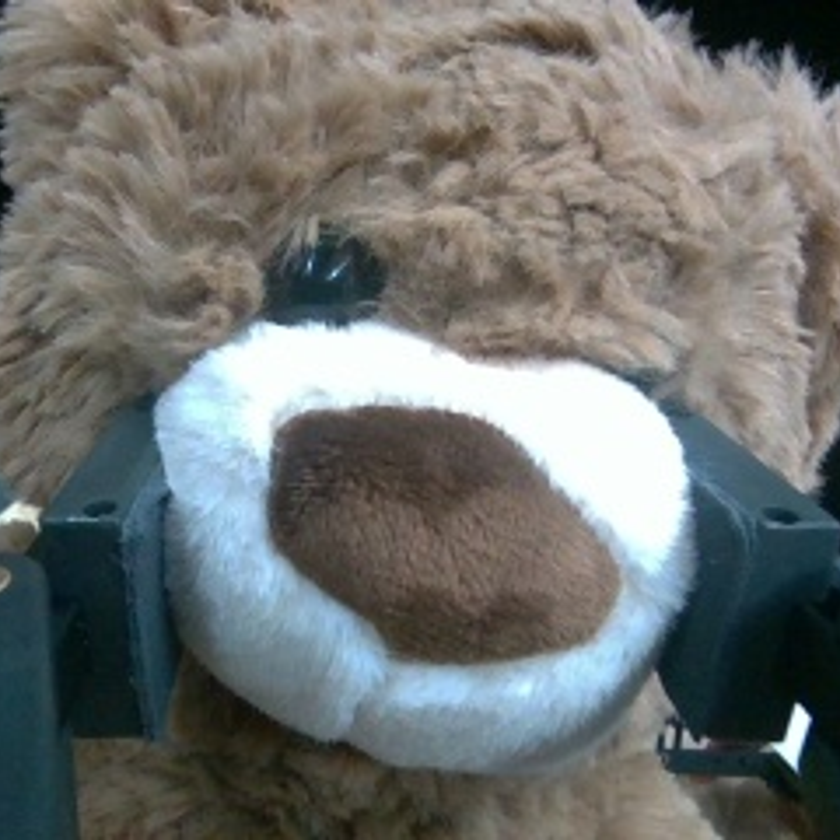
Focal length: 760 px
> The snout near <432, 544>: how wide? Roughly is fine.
3 centimeters.
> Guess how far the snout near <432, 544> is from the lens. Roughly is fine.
8 centimeters.
